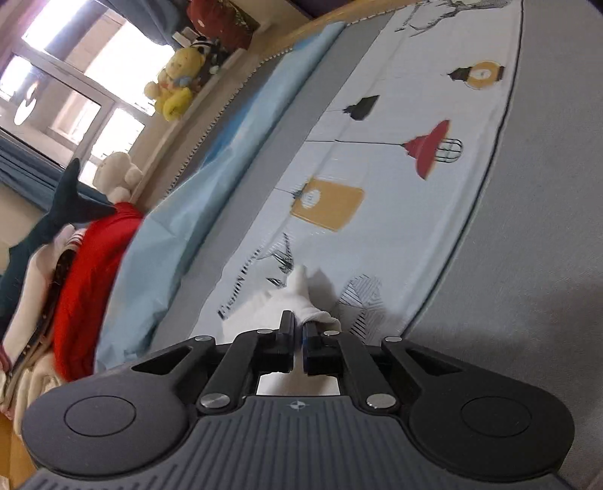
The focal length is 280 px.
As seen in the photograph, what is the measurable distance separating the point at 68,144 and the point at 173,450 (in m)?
2.249

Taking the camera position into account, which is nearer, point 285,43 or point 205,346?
point 205,346

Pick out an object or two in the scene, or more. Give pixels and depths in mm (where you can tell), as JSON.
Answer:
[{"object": "printed bedsheet", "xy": [396, 158], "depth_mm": 282}, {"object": "white garment", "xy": [302, 290]}]

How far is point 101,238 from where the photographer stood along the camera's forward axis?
634 millimetres

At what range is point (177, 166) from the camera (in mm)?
1063

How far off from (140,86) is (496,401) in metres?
2.185

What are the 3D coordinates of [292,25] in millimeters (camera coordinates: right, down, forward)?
(-27, -1006, 952)

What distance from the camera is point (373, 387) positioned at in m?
0.062

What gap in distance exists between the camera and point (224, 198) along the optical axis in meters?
0.570

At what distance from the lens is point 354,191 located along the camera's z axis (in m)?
0.310

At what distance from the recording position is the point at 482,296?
167mm

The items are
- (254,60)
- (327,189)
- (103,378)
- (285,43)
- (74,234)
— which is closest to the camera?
(103,378)

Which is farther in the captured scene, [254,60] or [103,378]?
[254,60]

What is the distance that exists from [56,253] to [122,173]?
1.698 ft

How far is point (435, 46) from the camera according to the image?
30.6 centimetres

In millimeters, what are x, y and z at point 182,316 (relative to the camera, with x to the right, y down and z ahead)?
(-226, 123, 507)

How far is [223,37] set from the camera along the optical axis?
0.949 metres

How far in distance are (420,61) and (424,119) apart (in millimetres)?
142
